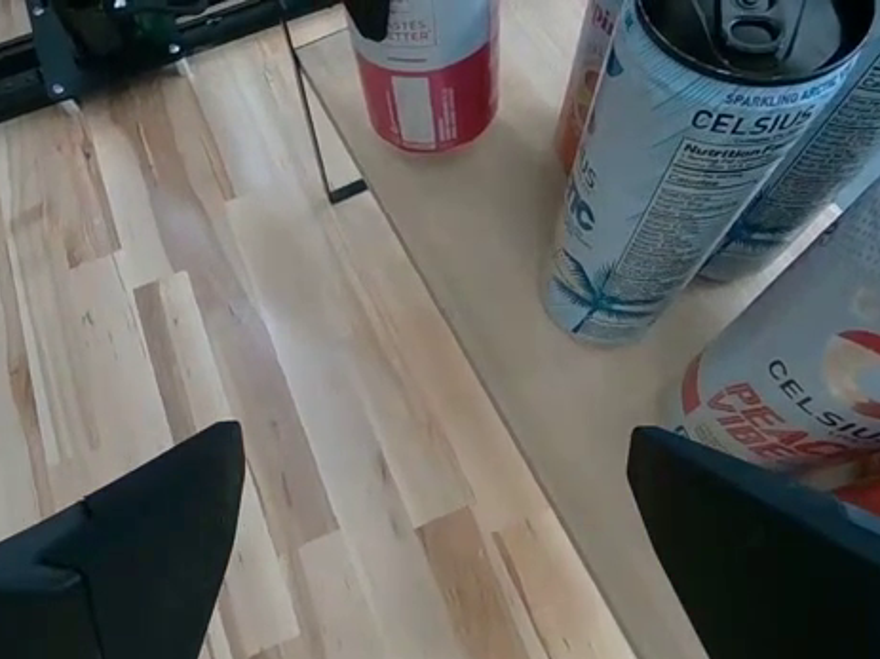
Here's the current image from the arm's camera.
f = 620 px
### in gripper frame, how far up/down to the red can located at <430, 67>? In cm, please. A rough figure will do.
For the arm to point straight at the red can located at <430, 67>, its up/down shift in the end effector's frame is 7 cm up.

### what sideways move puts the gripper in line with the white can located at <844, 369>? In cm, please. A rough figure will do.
Roughly 10 cm right.

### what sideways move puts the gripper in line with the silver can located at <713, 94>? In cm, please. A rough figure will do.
Roughly 6 cm right.

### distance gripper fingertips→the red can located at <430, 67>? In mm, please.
The red can located at <430, 67> is 203 mm away.

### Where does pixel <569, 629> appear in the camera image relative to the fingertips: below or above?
In the camera image, pixel <569, 629> is below the fingertips.

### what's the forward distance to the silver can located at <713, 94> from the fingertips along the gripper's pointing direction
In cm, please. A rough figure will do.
Roughly 6 cm ahead of the tips.

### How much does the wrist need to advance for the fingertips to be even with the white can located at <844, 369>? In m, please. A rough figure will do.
Looks like 0.04 m.

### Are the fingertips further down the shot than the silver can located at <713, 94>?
Yes.

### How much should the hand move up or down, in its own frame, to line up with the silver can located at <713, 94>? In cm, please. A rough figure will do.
The TCP, moving up or down in the gripper's frame to center on the silver can located at <713, 94>, needs to go 6 cm up.

